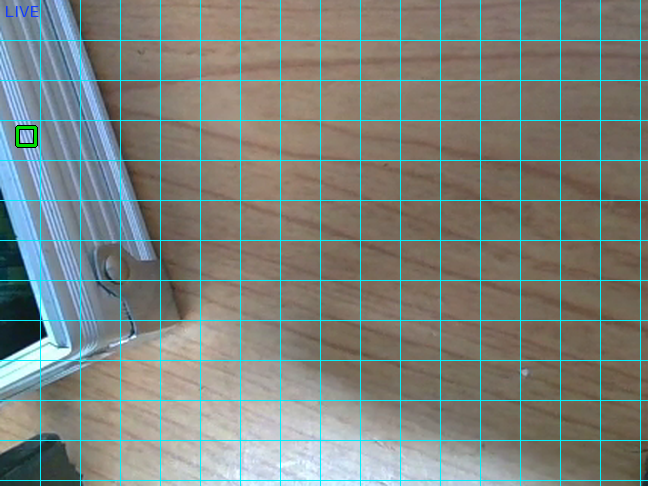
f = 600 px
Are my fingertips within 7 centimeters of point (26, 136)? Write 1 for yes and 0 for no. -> 0
